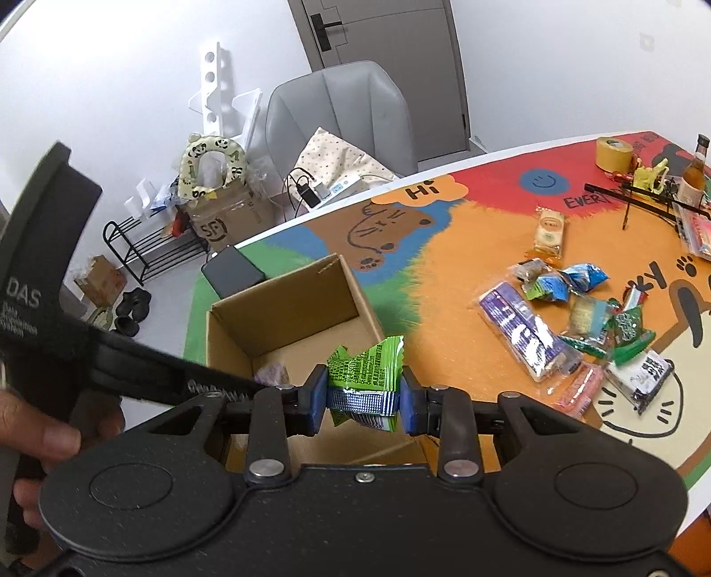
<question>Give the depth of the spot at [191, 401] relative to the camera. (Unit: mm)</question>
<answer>Estimated at 83 millimetres.</answer>
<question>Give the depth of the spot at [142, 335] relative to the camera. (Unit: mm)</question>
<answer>Estimated at 1640 millimetres.</answer>
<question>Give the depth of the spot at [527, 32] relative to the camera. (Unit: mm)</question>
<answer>Estimated at 918 millimetres.</answer>
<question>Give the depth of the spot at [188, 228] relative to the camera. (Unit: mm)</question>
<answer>Estimated at 1814 millimetres.</answer>
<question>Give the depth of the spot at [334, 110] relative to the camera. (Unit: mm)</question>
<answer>Estimated at 990 millimetres.</answer>
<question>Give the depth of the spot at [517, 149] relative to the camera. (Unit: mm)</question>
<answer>Estimated at 591 millimetres.</answer>
